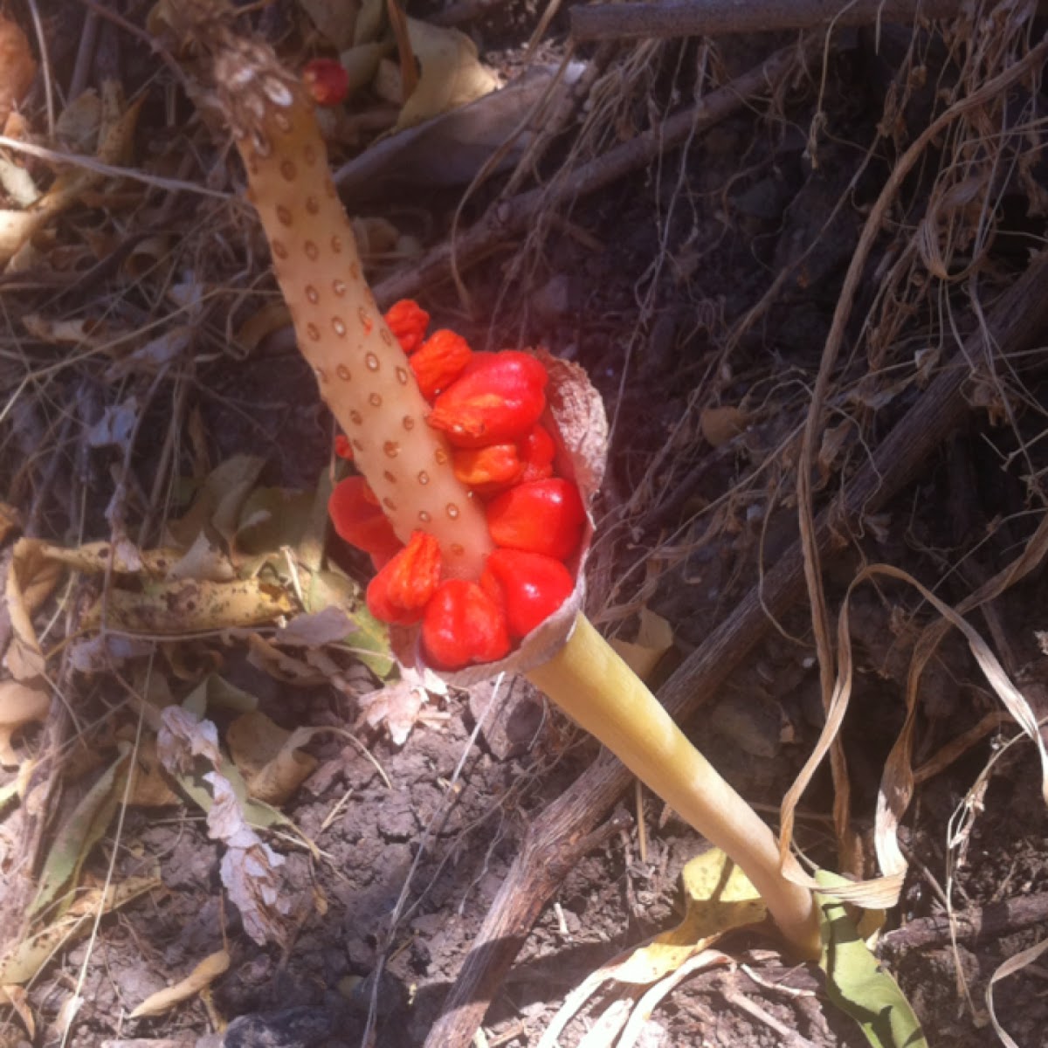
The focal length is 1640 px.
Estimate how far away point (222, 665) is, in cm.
49.2
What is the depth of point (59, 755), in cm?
49.0
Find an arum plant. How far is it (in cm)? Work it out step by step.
Location: (466, 480)
Edges: (196, 27), (800, 952)
Apparent size = sqrt((800 - 196)^2 + (952 - 27)^2) = 1105 px
Real size ≈ 18.5 cm
Depth = focal length * real size / apparent size = 1640 * 18.5 / 1105 = 27.5 cm
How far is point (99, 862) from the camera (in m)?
0.477
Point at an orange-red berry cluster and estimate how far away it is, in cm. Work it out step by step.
Location: (496, 476)
Edges: (465, 341), (473, 661)
Apparent size = sqrt((473 - 465)^2 + (661 - 341)^2) = 320 px
Real size ≈ 5.4 cm
Depth = focal length * real size / apparent size = 1640 * 5.4 / 320 = 27.7 cm
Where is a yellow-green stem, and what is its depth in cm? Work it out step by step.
Location: (672, 769)
Edges: (561, 650), (817, 954)
Apparent size = sqrt((817 - 561)^2 + (954 - 650)^2) = 397 px
Real size ≈ 8.0 cm
Depth = focal length * real size / apparent size = 1640 * 8.0 / 397 = 33.0 cm
